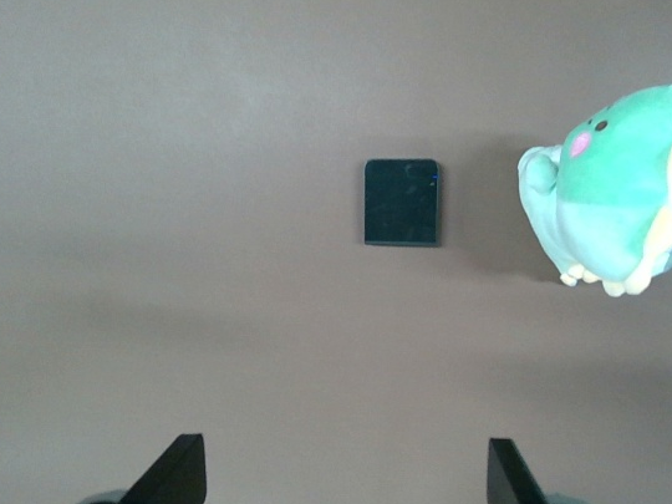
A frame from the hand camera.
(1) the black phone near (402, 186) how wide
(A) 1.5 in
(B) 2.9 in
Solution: (B) 2.9 in
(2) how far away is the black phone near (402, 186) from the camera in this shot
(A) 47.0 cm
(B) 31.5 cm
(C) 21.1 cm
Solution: (A) 47.0 cm
